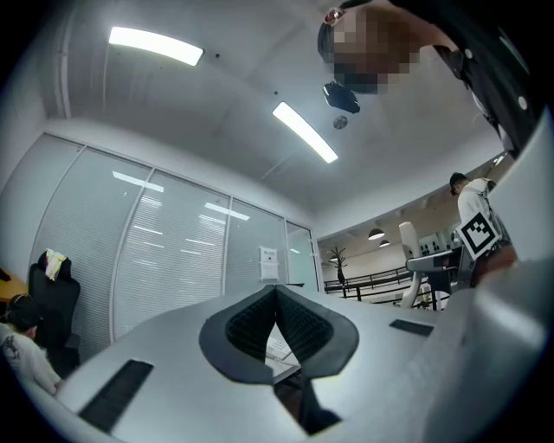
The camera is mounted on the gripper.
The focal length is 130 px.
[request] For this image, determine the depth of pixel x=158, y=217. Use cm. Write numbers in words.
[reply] One hundred nine centimetres.
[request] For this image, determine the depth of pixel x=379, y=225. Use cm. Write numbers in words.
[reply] Four hundred fifty-four centimetres.
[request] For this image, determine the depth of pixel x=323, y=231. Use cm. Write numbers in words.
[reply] Two hundred ninety-three centimetres.
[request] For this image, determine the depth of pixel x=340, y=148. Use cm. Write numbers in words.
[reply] Two hundred thirty-two centimetres.
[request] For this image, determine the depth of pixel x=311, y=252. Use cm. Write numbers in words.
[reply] Two hundred seventy-six centimetres.
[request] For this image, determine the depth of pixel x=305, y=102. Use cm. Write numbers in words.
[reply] One hundred fifty-eight centimetres.
